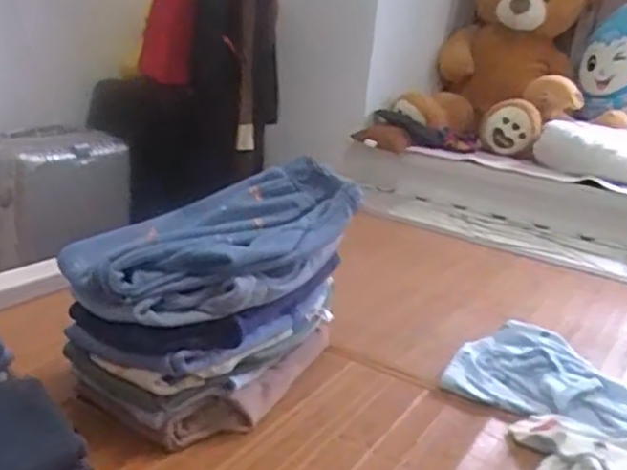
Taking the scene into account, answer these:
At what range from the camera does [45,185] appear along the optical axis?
1554 millimetres

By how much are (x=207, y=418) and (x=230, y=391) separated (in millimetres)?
41

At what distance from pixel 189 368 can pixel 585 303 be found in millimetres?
849

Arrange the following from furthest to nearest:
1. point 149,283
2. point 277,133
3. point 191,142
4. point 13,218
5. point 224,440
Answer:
1. point 277,133
2. point 191,142
3. point 13,218
4. point 224,440
5. point 149,283

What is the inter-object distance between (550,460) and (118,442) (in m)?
0.492

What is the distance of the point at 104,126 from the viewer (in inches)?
65.50

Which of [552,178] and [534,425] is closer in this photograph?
[534,425]

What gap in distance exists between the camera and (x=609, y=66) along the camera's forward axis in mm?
1932

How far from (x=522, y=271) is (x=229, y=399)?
772 mm

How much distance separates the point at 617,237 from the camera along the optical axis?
5.125 ft

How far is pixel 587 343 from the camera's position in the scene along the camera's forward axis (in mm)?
1081

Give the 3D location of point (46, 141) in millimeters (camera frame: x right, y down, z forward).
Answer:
(-630, -220, 1542)

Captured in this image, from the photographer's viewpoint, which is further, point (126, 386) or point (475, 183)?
point (475, 183)

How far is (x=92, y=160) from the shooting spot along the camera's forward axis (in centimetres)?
161.3

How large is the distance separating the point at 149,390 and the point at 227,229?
7.82 inches

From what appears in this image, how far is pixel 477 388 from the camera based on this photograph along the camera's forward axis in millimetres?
881

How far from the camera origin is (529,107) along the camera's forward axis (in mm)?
1758

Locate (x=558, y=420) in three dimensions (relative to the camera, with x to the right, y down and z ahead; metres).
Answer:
(0.307, 0.233, 0.807)

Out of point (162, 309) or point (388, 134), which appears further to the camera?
point (388, 134)

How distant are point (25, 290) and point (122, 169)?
680 mm

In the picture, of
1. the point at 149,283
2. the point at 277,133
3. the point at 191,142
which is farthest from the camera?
the point at 277,133

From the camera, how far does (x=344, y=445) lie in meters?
0.768

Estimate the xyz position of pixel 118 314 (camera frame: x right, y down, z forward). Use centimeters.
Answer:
(-20.9, 8.6, 70.1)
